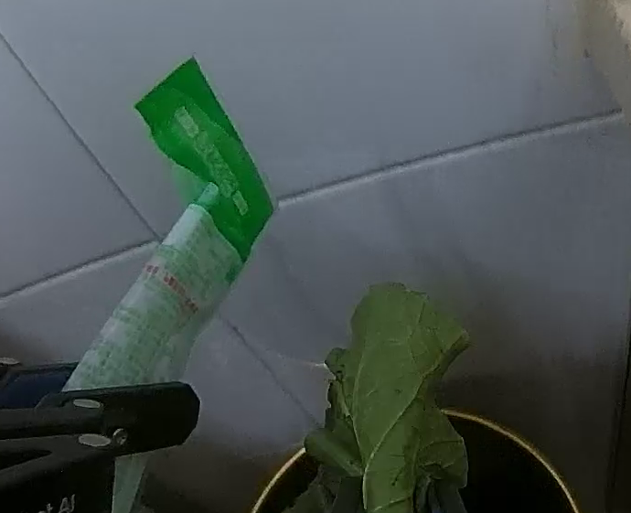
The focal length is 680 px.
Q: I want the one farther from the camera, the spot at (493, 294) or the spot at (358, 121).
A: spot at (493, 294)
Q: distance from the spot at (358, 121) to the spot at (493, 294) (mm)? Leave out the unit.
A: 147
Q: distance from camera to the spot at (523, 148) (mm)? Leave out the unit.
A: 282
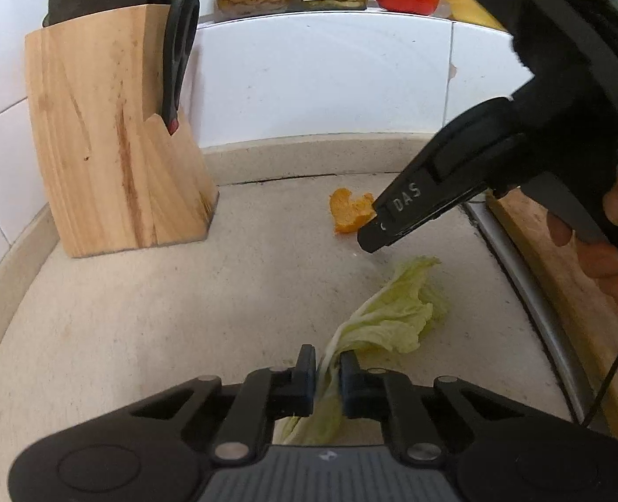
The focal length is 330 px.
Q: I want the one farther from the camera, the spot at (246, 47) or the spot at (575, 280).
A: spot at (246, 47)
Q: distance from the spot at (404, 250) to the spot at (575, 280) (mm)? Leave out the unit.
A: 129
Q: distance from camera to the spot at (461, 326) (mm)? Leave out the unit.
A: 178
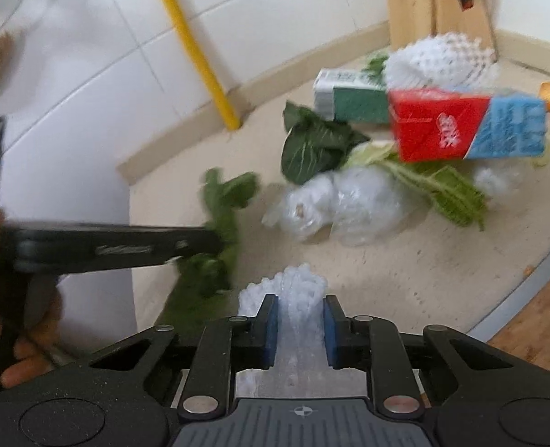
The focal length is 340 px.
Q: I want the one farther from the camera, the spot at (143, 182) or the spot at (469, 72).
A: spot at (143, 182)
Q: distance from the spot at (278, 154) to the spot at (95, 94) (mm)? Leave out the unit.
A: 279
Q: distance from camera to the spot at (212, 128) (mm)? Leave out the unit.
A: 484
